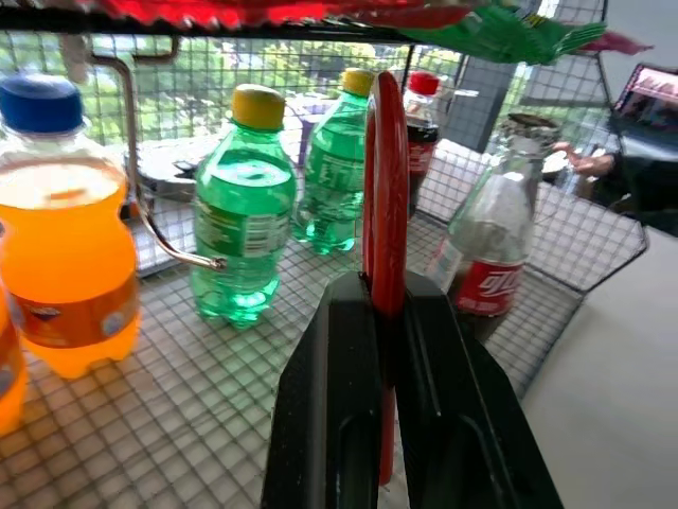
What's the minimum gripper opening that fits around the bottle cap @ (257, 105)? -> 3 cm
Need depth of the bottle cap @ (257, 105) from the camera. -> 22 cm
